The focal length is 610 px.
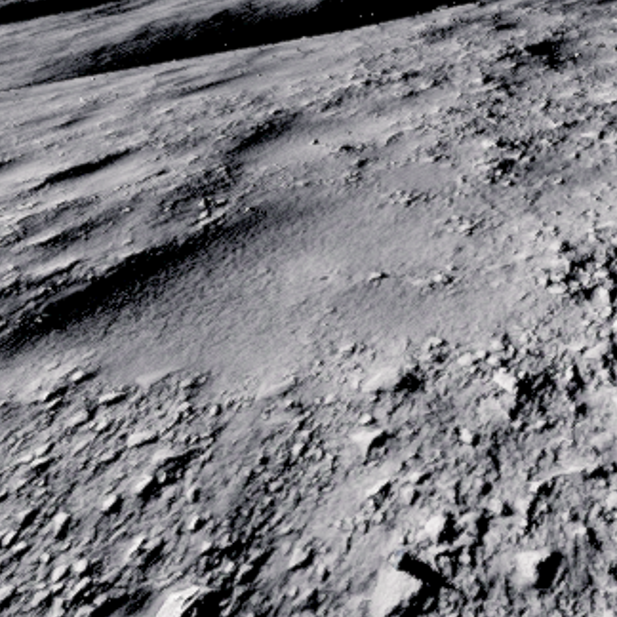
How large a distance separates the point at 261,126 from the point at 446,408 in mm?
2937

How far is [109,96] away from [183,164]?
3738 millimetres

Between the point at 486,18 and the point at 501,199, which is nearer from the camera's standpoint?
the point at 501,199

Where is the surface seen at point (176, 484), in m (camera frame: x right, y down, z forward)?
(-0.27, 0.35, 1.32)

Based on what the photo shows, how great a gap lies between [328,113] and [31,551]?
10.2ft

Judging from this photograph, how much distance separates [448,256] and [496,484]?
0.88 metres

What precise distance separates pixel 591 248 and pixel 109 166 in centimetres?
297

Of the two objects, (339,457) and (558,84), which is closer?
(339,457)

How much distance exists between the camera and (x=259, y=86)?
16.9 ft

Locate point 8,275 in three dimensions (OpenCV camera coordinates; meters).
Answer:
(-1.20, -0.15, 2.52)

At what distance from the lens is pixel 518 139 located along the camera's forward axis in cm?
260

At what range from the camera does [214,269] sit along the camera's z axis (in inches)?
84.3

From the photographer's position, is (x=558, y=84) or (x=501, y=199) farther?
(x=558, y=84)

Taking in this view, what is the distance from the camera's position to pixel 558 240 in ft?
5.87

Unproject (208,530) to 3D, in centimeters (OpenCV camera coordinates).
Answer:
(-18, 40, 120)

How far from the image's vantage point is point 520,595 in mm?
961

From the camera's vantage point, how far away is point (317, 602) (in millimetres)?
1032

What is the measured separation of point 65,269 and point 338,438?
61.8 inches

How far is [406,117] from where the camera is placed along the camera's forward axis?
3.31 metres

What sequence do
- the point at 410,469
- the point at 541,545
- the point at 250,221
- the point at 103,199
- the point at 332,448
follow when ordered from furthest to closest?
the point at 103,199 > the point at 250,221 > the point at 332,448 > the point at 410,469 > the point at 541,545

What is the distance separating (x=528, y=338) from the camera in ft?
4.75

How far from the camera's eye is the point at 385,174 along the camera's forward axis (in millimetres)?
2591

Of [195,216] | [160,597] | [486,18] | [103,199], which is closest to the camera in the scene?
[160,597]
